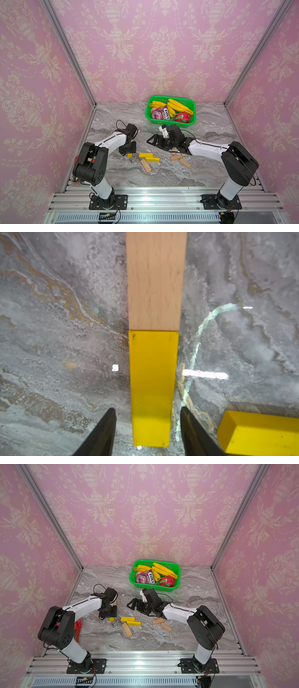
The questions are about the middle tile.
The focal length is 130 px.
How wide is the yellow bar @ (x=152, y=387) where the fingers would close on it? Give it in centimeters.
2.9 centimeters
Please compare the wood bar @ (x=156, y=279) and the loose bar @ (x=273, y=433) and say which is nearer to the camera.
the wood bar
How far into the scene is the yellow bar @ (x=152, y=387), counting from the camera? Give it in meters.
0.085 meters
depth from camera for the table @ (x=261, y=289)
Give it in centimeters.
7.9 centimeters
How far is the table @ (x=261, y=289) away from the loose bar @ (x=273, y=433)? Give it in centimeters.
10.0 centimeters
